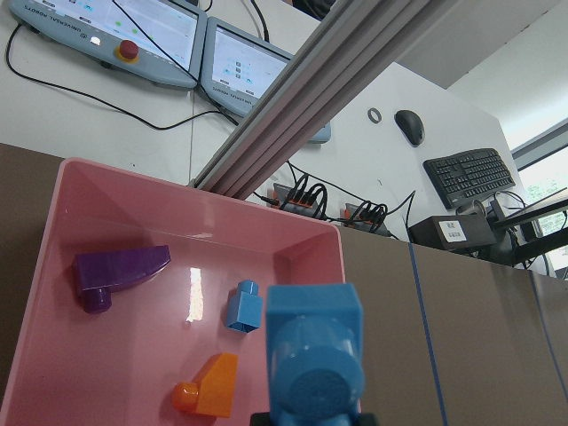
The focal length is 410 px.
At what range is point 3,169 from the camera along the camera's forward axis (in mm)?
436

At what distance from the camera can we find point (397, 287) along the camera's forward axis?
27.52 inches

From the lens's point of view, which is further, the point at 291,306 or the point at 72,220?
the point at 72,220

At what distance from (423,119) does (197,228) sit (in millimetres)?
955

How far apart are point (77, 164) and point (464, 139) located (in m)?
1.25

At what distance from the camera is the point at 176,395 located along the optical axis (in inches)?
16.45

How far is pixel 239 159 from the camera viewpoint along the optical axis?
457mm

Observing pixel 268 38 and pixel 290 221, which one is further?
pixel 268 38

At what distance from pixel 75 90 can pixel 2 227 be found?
0.31 meters

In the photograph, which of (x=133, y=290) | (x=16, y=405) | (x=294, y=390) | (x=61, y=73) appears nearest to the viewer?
(x=294, y=390)

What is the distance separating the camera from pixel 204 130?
2.470ft

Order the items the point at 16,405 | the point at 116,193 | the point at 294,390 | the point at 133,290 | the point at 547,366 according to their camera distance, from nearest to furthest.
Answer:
the point at 294,390, the point at 16,405, the point at 116,193, the point at 133,290, the point at 547,366

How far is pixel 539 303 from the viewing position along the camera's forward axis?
93.9cm

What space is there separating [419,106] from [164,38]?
2.662ft

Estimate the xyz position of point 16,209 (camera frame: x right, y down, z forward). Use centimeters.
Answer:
(-27.8, -0.6, 42.7)

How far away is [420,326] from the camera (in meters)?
0.69

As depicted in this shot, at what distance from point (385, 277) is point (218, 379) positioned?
36.0 cm

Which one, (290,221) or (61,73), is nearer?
(290,221)

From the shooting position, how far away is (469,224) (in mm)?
991

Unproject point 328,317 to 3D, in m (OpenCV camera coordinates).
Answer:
(0.017, 0.038, 0.154)

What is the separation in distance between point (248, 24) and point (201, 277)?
681 mm

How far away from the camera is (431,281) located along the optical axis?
75.8 centimetres

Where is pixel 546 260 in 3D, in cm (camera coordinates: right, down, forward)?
(76.4, 13.2, 120.2)
